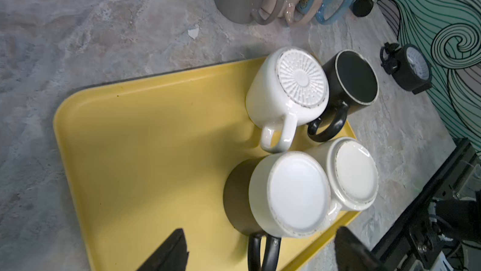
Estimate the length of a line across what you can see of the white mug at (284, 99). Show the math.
Real span ~ 8.1 cm
Endpoints: (256, 73), (308, 122)
Span in pixels = sqrt((308 - 256)**2 + (122 - 73)**2) = 71 px
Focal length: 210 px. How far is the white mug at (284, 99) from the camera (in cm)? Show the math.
Distance from the camera = focal length * real span / span in pixels = 210 * 8.1 / 71 = 24.0 cm
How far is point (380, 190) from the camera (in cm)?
37.0
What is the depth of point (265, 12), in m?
0.348
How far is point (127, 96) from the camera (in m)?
0.238
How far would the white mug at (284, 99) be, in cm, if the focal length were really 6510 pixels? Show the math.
Distance from the camera = focal length * real span / span in pixels = 6510 * 8.1 / 71 = 742.7 cm
